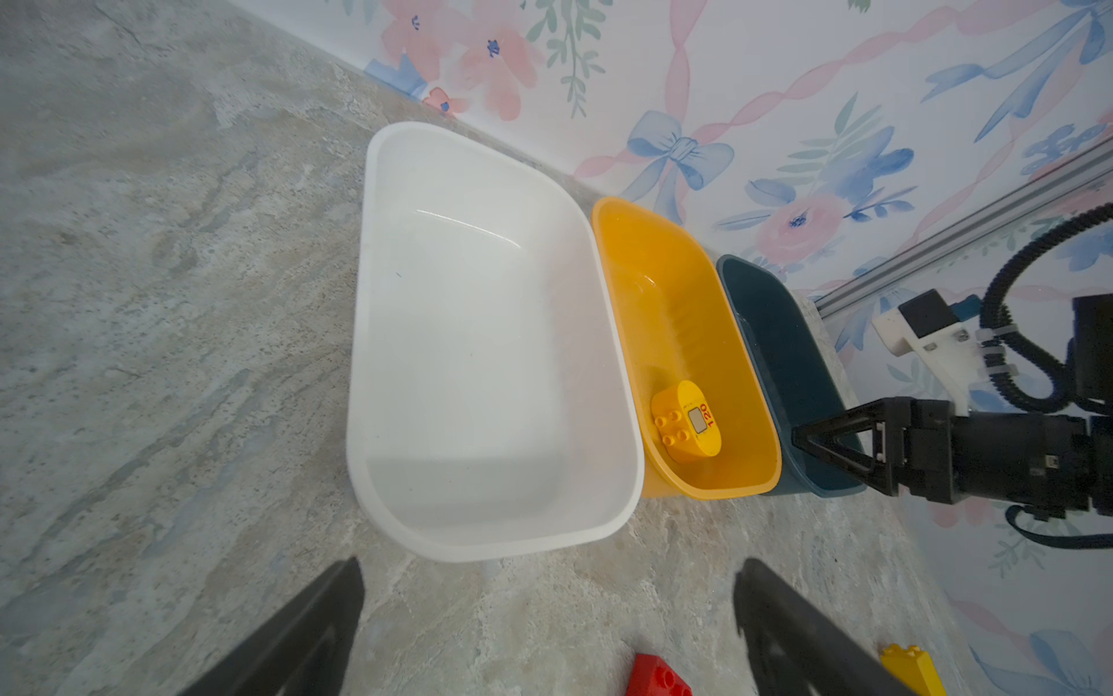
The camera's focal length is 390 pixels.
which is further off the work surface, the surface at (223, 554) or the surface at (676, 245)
surface at (676, 245)
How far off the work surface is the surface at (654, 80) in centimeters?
10.9
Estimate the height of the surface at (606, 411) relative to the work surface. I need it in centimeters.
4.6
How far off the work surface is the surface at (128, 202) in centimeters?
0.0
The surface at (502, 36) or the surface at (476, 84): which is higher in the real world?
surface at (502, 36)
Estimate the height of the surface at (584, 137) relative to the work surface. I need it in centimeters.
2.9
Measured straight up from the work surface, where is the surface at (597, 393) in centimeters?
4.1
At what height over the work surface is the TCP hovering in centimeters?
14.1
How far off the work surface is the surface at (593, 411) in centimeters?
3.4
